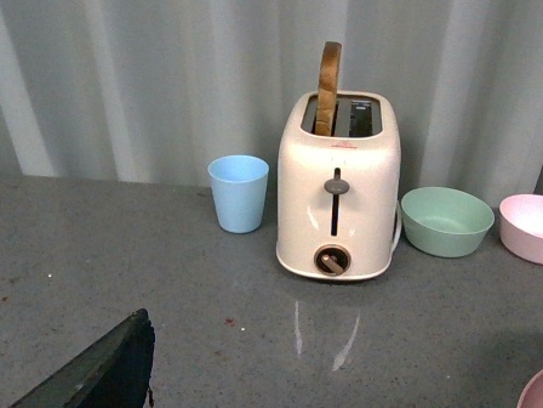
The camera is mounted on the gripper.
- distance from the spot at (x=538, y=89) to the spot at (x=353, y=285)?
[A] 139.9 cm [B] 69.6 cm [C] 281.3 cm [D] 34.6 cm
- [D] 34.6 cm
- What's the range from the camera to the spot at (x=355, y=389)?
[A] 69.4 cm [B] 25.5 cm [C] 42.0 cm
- [C] 42.0 cm
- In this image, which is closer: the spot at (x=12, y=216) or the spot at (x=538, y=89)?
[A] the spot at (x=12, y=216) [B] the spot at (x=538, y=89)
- [B] the spot at (x=538, y=89)
